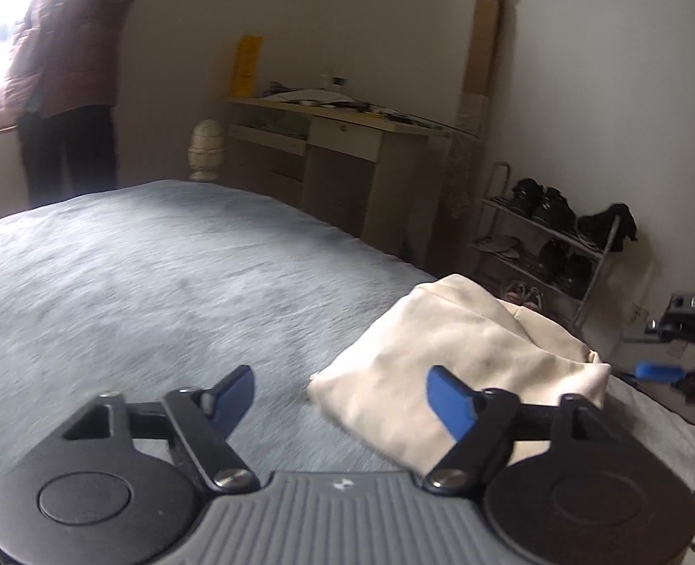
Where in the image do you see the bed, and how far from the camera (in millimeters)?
(118, 284), 377 millimeters

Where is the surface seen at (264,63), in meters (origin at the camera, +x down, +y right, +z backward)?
(-0.988, -0.371, -1.403)

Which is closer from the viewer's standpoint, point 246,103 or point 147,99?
point 147,99

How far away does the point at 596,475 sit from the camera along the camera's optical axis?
52mm

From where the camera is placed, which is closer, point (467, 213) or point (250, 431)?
point (250, 431)

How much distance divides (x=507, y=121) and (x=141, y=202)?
1.24 m

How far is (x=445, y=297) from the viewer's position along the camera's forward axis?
0.37 meters

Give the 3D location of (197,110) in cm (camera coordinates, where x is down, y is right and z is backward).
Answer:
(-71.0, -61.8, -129.7)

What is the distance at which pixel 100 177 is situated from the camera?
0.91 m

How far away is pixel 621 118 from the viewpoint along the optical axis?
0.92 m

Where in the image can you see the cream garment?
[442, 358]

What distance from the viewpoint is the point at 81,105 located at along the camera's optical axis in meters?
0.75

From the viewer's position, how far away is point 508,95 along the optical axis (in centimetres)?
115.0

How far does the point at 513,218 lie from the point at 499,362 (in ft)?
3.90

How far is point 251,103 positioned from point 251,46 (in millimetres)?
305

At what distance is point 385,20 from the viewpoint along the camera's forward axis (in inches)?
51.56

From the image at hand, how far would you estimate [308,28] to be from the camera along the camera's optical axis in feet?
4.82

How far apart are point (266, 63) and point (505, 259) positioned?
51.50 inches

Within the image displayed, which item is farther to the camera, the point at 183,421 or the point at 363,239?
the point at 363,239
